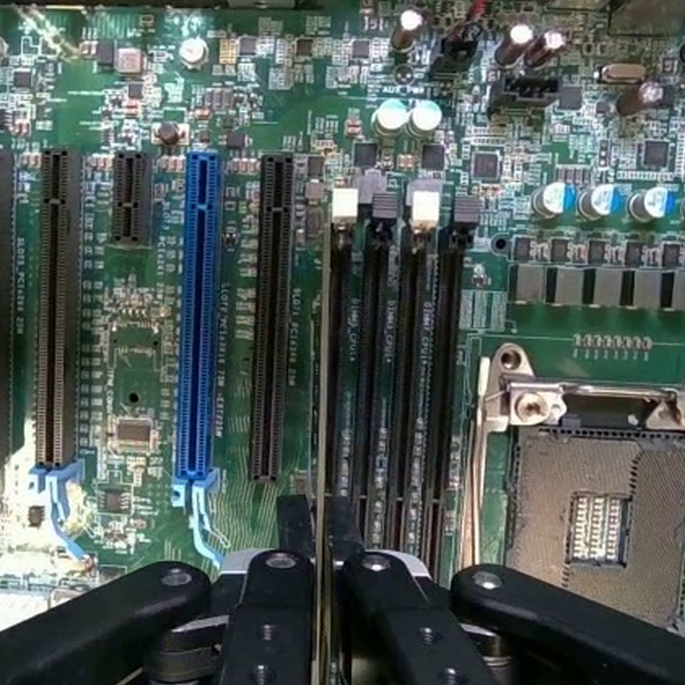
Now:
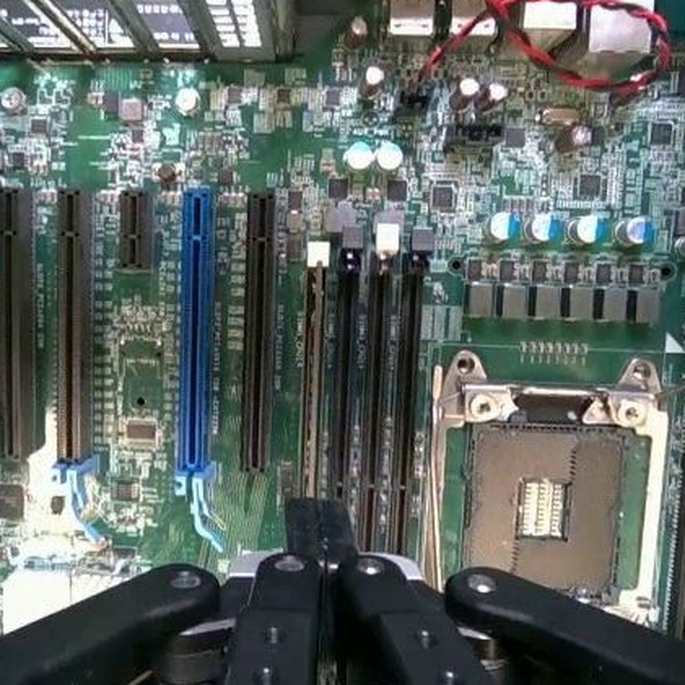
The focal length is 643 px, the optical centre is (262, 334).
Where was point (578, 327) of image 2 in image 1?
[641, 318]
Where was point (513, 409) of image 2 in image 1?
[565, 411]
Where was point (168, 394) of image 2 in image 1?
[165, 390]
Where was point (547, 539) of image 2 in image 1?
[602, 563]
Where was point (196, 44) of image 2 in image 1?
out of view
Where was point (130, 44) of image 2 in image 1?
out of view
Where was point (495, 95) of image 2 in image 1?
[551, 44]
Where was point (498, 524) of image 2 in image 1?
[546, 545]
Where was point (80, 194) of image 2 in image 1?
[68, 155]
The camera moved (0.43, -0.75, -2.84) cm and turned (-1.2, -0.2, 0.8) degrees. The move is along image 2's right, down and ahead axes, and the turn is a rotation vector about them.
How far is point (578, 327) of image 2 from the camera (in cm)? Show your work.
Same point in image 1: (641, 318)
Lens distortion: small
Without the rotation = (641, 318) rotated by (1.2, 0.2, -0.8) degrees = (644, 299)
Shift in x = 644 - 578 = 66 px
Pixels from centre = 644 - 262 = 382 px
Depth = (focal length * move right - pixels from centre * move ahead) / shift = (643 * 0.43 - 382 * (-2.84)) / 66 = (276.49 - (-1084.88)) / 66 = 1361.37 / 66 = 20.6 cm
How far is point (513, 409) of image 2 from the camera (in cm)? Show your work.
Same point in image 1: (565, 411)
Lens distortion: small
Without the rotation = (565, 411) rotated by (1.2, 0.2, -0.8) degrees = (568, 393)
Shift in x = 568 - 513 = 55 px
Pixels from centre = 568 - 262 = 306 px
Depth = (focal length * move right - pixels from centre * move ahead) / shift = (643 * 0.43 - 306 * (-2.84)) / 55 = (276.49 - (-869.04)) / 55 = 1145.53 / 55 = 20.8 cm
